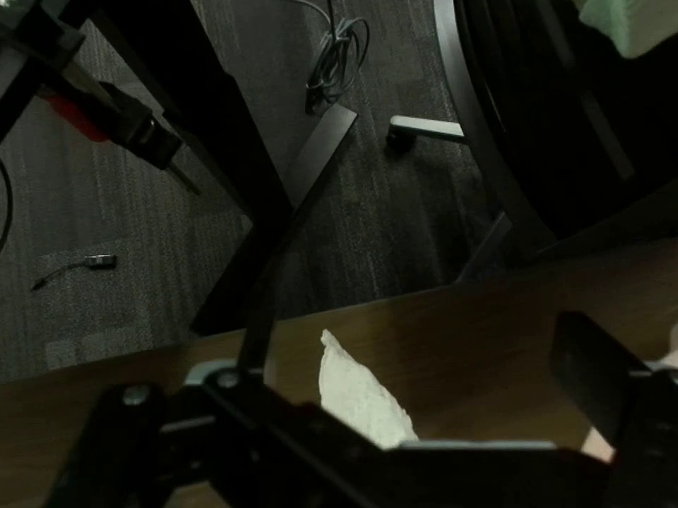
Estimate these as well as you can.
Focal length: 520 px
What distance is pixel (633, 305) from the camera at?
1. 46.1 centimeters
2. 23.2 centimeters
1. 46.1 centimeters
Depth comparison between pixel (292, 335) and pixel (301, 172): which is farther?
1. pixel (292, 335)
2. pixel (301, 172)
2. pixel (301, 172)
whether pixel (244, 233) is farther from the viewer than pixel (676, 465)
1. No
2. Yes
2. Yes
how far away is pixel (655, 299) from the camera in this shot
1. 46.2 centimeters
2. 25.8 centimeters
1. 46.2 centimeters
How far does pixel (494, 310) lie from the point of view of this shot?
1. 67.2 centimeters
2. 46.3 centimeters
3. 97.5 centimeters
2. 46.3 centimeters
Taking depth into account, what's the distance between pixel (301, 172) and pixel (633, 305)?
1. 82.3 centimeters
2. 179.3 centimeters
1. 82.3 centimeters
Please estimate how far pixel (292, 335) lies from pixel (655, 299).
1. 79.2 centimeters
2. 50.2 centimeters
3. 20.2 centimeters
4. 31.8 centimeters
4. 31.8 centimeters
